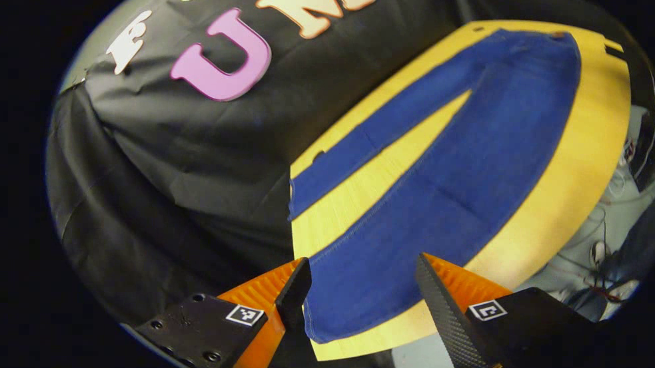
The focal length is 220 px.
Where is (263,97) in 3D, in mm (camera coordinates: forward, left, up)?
(635, 223, 320)

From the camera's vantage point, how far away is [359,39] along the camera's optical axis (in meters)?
0.576

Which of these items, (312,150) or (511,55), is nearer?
(511,55)

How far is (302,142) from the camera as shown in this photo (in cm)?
78.5

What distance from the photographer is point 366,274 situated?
0.936ft

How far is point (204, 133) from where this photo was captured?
64.3cm

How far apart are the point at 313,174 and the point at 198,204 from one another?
0.541 metres

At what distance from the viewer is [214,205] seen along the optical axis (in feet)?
2.624

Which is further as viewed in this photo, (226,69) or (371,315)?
(226,69)

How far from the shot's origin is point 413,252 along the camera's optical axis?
25.3 centimetres

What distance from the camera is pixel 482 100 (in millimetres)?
303

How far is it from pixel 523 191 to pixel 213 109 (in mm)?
816

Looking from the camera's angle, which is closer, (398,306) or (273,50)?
(398,306)

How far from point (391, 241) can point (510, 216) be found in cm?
17.1

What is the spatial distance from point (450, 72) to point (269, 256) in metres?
0.985

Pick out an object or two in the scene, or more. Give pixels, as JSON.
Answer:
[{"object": "waist", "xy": [534, 43]}, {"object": "yellow table", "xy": [573, 196]}]

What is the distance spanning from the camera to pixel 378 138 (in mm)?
501

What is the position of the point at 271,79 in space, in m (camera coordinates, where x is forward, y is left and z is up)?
(0.606, 0.197, 0.382)
